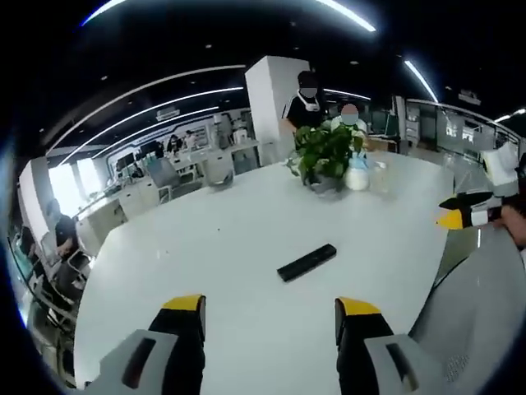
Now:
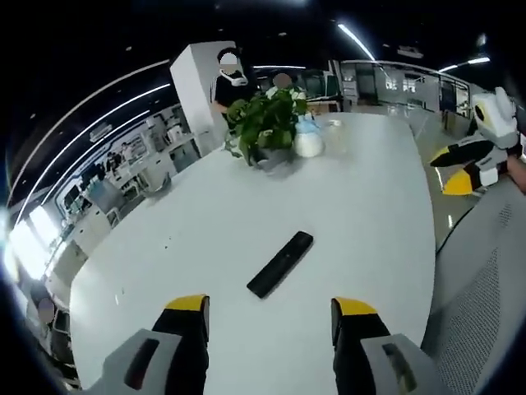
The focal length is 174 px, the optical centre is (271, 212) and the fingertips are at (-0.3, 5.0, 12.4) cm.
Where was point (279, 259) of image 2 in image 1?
[308, 258]
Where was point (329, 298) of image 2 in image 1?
[335, 294]
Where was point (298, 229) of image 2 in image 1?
[328, 242]
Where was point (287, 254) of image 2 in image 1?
[315, 257]
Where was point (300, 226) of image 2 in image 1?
[330, 240]
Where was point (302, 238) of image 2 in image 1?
[328, 249]
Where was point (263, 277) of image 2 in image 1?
[292, 267]
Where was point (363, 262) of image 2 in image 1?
[370, 278]
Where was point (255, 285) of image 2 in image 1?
[284, 271]
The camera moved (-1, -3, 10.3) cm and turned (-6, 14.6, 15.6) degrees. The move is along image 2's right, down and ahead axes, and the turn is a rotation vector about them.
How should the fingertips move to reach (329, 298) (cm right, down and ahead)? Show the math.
In image 1: (335, 294)
Lens distortion: noticeable, but triangulation still works here
Corrected for the turn = (335, 294) rotated by (6, -14.6, -15.6) degrees = (302, 256)
Parallax in y = 256 - 298 = -42 px
Pixels from centre = 256 - 212 = 44 px
Depth = (focal length * move down - pixels from centre * move ahead) / parallax = (174 * (-3) - 44 * 10.3) / (-42) = (-522 - 453.2) / (-42) = -975.2 / (-42) = 23.2 cm
Right of the camera ~ 8.8 cm
Down from the camera ~ 13.2 cm
From the fingertips = (right, down, depth) - fingertips = (8.8, 13.2, 23.2) - (-0.3, 5.0, 12.4) = (9.1, 8.2, 10.8) cm
Between the fingers? no
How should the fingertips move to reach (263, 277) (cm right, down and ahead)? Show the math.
In image 1: (292, 267)
Lens distortion: small
Corrected for the turn = (292, 267) rotated by (6, -14.6, -15.6) degrees = (259, 246)
Parallax in y = 246 - 277 = -31 px
Pixels from centre = 246 - 212 = 34 px
Depth = (focal length * move down - pixels from centre * move ahead) / parallax = (174 * (-3) - 34 * 10.3) / (-31) = (-522 - 350.2) / (-31) = -872.2 / (-31) = 28.1 cm
Right of the camera ~ -1.4 cm
Down from the camera ~ 11.2 cm
From the fingertips = (right, down, depth) - fingertips = (-1.4, 11.2, 28.1) - (-0.3, 5.0, 12.4) = (-1.1, 6.2, 15.7) cm
Between the fingers? no
